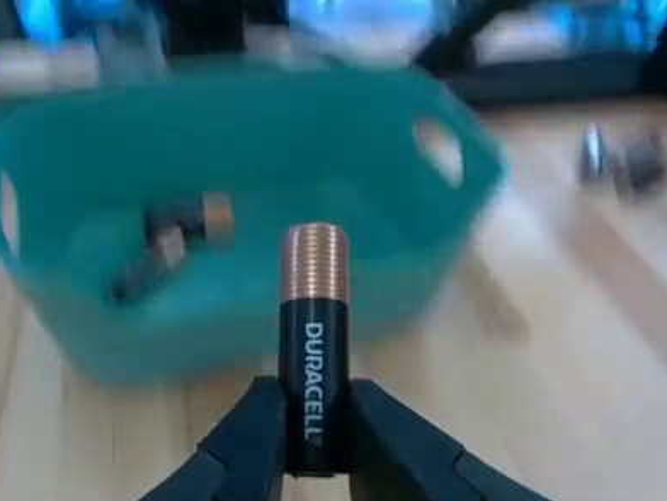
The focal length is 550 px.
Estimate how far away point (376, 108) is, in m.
0.297
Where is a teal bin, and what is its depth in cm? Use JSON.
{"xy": [286, 137], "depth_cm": 31.5}
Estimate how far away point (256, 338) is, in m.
0.226
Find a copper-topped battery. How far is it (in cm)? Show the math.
Location: (317, 244)
Endpoints: (283, 262), (346, 262)
Size in the image = 346 - 283 = 63 px
Actual size ≈ 1.3 cm
Distance from the camera = focal length * actual size / size in the image = 550 * 1.3 / 63 = 11.3 cm
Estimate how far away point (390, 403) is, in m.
0.092
